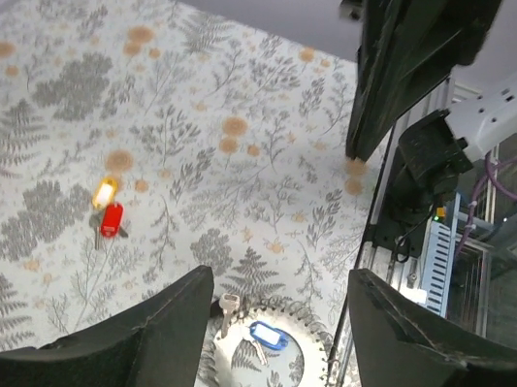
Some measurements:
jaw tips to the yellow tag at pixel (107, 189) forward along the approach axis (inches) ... 11.3
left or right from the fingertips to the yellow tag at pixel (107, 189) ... left
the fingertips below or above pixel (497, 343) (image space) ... above
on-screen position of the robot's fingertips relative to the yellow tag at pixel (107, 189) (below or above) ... below
